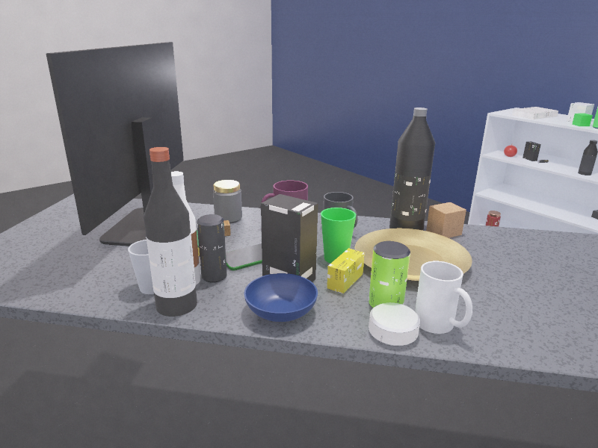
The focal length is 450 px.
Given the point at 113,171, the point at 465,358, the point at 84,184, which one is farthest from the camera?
the point at 113,171

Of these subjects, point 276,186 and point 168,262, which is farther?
point 276,186

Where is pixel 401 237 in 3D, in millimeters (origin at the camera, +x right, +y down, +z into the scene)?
(251, 34, 1117)

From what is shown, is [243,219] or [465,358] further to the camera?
[243,219]

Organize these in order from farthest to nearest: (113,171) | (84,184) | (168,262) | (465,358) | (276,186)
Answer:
(276,186) > (113,171) > (84,184) > (168,262) > (465,358)

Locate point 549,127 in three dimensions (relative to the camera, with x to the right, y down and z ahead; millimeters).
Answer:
(1286, -498, 2331)

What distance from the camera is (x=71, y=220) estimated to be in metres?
1.22

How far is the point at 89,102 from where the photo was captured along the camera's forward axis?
87.5 cm

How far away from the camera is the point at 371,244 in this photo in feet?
3.54

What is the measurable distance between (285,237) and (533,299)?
1.655 feet

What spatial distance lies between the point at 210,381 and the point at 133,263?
40.00 inches

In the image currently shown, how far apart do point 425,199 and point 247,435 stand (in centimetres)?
98.3

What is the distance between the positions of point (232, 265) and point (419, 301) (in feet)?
1.33

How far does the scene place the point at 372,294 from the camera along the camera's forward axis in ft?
2.77

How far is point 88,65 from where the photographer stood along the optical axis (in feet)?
2.84

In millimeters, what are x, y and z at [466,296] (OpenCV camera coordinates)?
(274, 119, 739)

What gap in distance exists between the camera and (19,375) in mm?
1747

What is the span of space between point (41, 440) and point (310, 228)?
1.26m

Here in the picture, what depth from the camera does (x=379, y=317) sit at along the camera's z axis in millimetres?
771

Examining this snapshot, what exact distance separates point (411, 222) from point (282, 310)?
466mm

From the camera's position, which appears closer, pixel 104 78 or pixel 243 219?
pixel 104 78

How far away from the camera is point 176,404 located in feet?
5.34

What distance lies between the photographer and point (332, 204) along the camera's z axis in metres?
1.13
